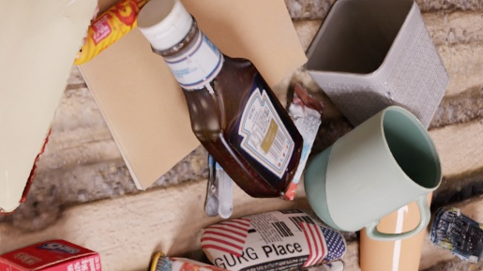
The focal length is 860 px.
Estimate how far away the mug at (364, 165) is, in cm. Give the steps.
Endpoints: (304, 172), (442, 173)
Physical span ≈ 12.6 cm
Apparent span = sqrt((442 - 304)^2 + (173 - 172)^2) = 138 px
Distance = focal length * physical span / apparent span = 860 * 12.6 / 138 = 78.5 cm
